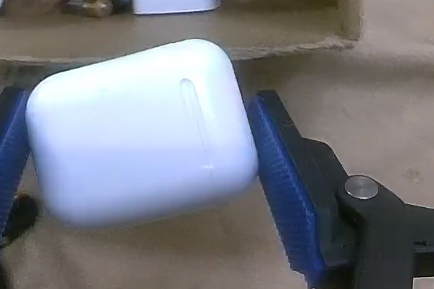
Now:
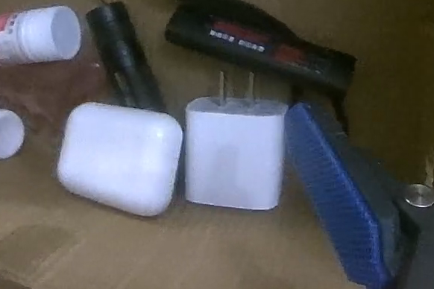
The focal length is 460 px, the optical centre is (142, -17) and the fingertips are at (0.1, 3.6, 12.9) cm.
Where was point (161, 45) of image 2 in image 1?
out of view
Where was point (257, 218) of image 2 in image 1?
[195, 15]
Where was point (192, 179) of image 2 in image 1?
out of view
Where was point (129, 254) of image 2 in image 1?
[96, 59]
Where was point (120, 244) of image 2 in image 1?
[88, 55]
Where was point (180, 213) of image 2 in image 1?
[131, 22]
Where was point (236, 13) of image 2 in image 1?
out of view
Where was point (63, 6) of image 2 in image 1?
out of view
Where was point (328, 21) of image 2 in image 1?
out of view
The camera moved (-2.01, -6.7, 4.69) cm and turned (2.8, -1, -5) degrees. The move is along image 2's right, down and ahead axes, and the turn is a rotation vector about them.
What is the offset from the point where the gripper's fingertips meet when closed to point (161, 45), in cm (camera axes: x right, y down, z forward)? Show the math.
Same point in image 1: out of view, so can't triangulate
Estimated depth ≈ 21.0 cm
Right of the camera = (x − centre x) × depth / focal length = (161 − 142) × 21.0 / 460 = 0.9 cm
Down from the camera = (y − centre y) × depth / focal length = (45 − (-17)) × 21.0 / 460 = 2.8 cm
Offset = (right, down, depth) − fingertips = (0.9, 2.8, 21.0) − (0.1, 3.6, 12.9) = (0.8, -0.8, 8.1) cm
Would the fingertips close on that exact spot? no
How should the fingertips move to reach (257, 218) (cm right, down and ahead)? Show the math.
Same point in image 1: (195, 15)
Lens distortion: too large to triangulate
Estimated depth ≈ 16.1 cm
Right of the camera ≈ 4.6 cm
Down from the camera ≈ 9.3 cm
Offset = (right, down, depth) − fingertips = (4.6, 9.3, 16.1) − (0.1, 3.6, 12.9) = (4.5, 5.7, 3.2) cm
Would the fingertips close on that exact spot? no
